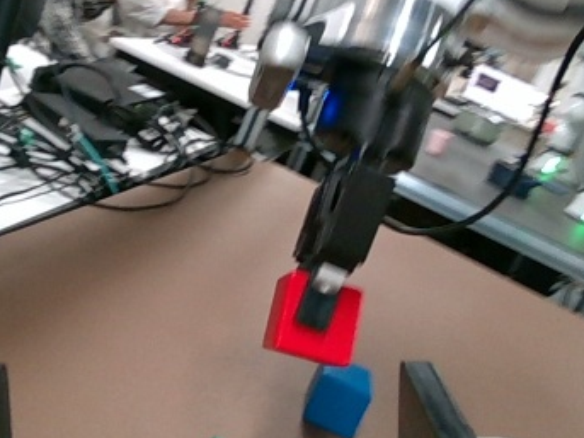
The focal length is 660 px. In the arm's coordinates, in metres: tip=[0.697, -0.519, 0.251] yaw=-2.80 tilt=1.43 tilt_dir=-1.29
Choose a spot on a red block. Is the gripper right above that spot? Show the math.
Red block: at (331, 346)
Where the gripper would land: below the image
Offset right in the image ≈ 0.129 m
Offset up in the image ≈ 0.275 m
Image right, in the arm's axes = (cos(yaw), sin(yaw)) = (cos(-2.80), sin(-2.80)) = (-0.942, -0.335)
Image up, in the arm's axes = (-sin(yaw), cos(yaw)) = (0.335, -0.942)
Move = offset right · image right + offset up · image up = 0.129 · (-0.942, -0.335) + 0.275 · (0.335, -0.942) = (-0.029, -0.302) m
Target = tip + move = (0.697, -0.519) + (-0.029, -0.302) = (0.668, -0.821) m
Length of the move = √((-0.029)² + (-0.302)²) = 0.303 m
Lined up (within 0.02 m)? 0.303 ≥ 0.02, so no
